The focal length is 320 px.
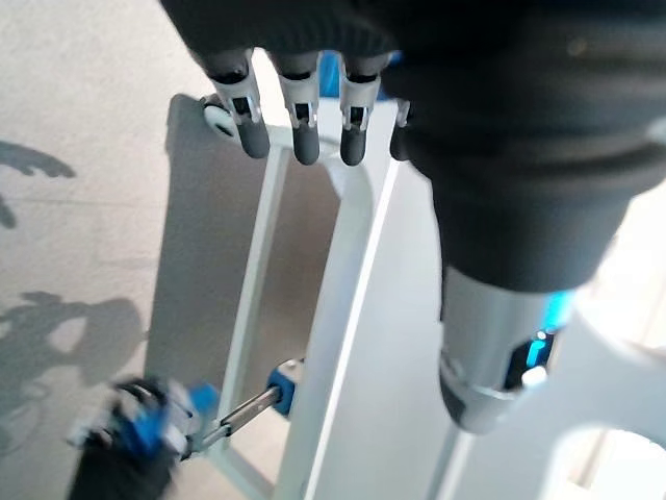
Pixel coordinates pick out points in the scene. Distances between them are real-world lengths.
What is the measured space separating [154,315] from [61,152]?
0.342 m

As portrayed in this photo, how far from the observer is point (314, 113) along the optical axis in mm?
168

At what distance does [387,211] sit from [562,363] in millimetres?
192

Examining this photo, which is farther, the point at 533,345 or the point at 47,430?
the point at 47,430

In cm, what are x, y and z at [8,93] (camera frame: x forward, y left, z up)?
(42.2, 44.1, 23.4)

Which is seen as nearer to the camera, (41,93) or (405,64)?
(405,64)

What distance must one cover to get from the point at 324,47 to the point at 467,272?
0.191 ft

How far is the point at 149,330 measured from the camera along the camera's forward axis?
2.279 feet

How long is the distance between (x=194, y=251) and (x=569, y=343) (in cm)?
69.1

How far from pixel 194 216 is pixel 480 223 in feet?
2.365

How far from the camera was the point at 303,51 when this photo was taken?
0.075 m

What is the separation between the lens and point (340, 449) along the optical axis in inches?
13.76

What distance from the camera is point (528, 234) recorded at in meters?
0.061

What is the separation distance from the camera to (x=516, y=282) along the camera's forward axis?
6.7 cm

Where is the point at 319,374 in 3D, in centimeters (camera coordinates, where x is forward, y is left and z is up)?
(38.1, 2.4, -12.4)

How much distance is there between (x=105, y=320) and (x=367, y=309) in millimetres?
555

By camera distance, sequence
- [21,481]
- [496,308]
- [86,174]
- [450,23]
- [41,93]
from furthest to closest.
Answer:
[21,481]
[86,174]
[41,93]
[496,308]
[450,23]

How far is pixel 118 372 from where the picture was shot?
66.7 centimetres

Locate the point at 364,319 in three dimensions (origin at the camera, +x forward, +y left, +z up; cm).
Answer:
(33.5, -2.5, -5.2)

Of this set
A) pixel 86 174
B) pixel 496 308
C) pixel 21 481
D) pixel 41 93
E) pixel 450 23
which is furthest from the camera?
pixel 21 481

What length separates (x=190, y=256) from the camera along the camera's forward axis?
717 mm

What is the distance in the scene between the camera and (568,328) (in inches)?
10.00

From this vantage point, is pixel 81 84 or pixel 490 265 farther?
pixel 81 84
